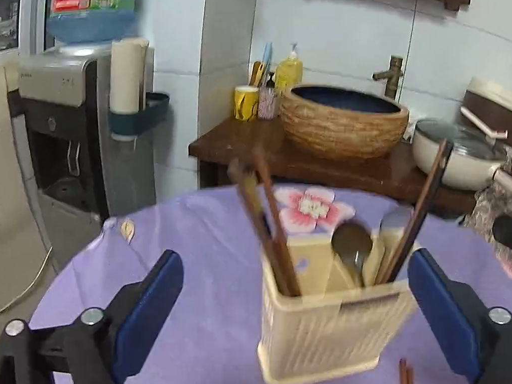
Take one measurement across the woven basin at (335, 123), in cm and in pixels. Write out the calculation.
Actual span ≈ 33.1 cm
Opposite edges: (281, 112), (401, 135)
Span in pixels = √((401 − 281)² + (135 − 112)²) = 122 px
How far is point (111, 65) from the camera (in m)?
0.581
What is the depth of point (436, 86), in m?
1.042
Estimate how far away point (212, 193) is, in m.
0.559
